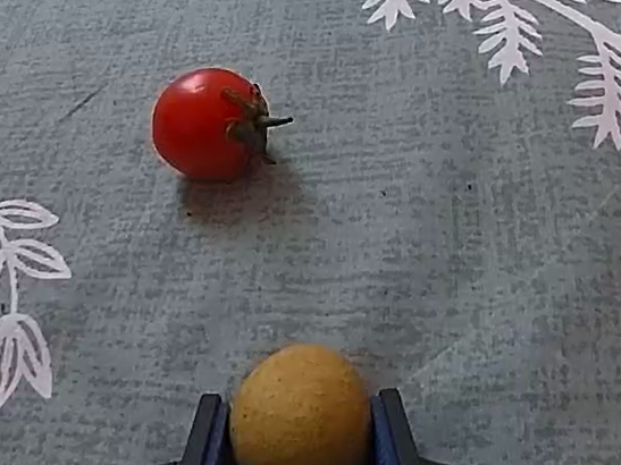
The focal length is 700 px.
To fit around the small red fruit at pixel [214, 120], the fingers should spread 0.029 meters.
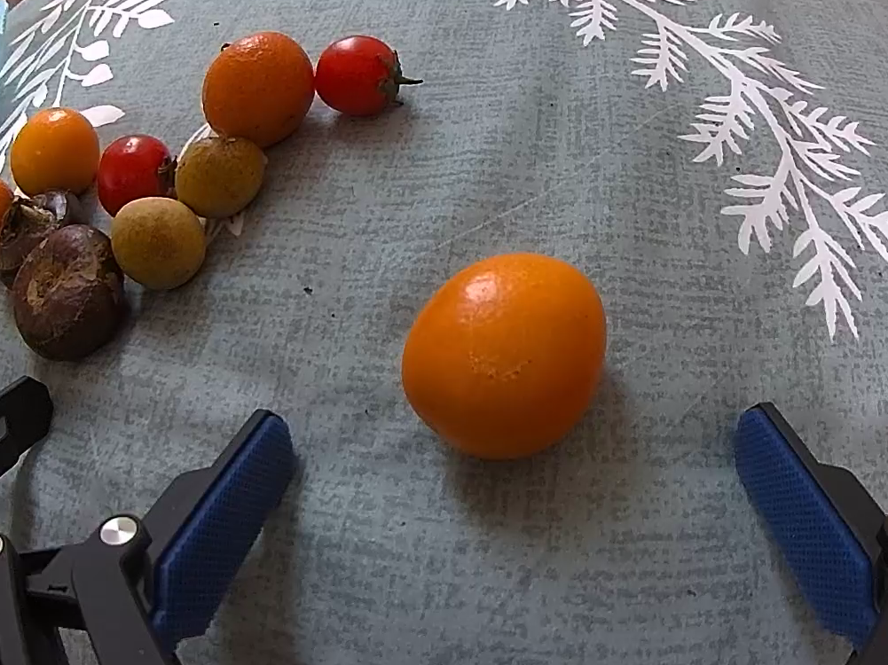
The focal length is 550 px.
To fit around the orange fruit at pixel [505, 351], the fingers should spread 0.035 meters.
